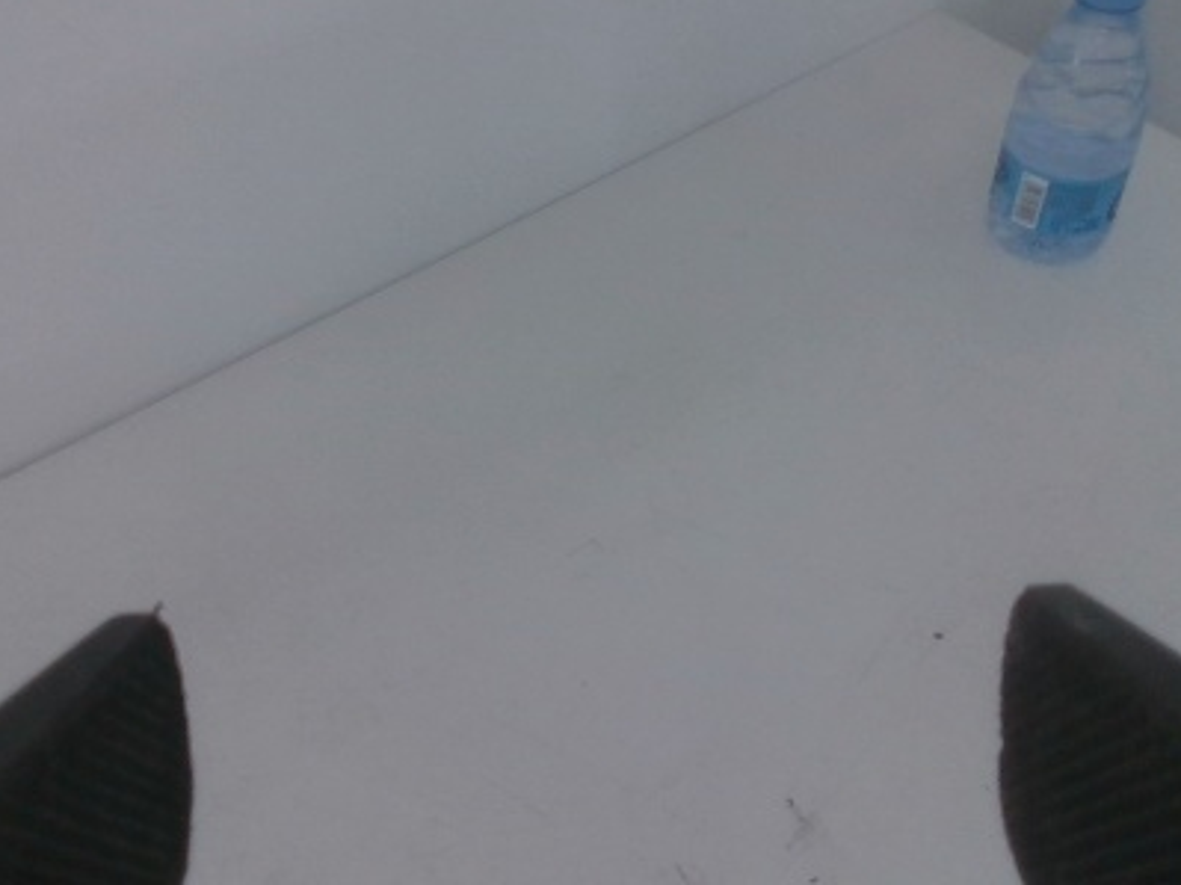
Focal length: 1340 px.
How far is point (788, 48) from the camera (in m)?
0.848
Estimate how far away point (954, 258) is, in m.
0.740
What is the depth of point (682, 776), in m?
0.539
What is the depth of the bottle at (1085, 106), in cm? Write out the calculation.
Actual size ≈ 6.3 cm
Edge pixels: (1017, 90), (1143, 121)
Size in pixels = √((1143 - 1017)² + (121 - 90)²) = 130 px
Distance = focal length · actual size / size in pixels = 1340 · 6.3 / 130 = 64.9 cm
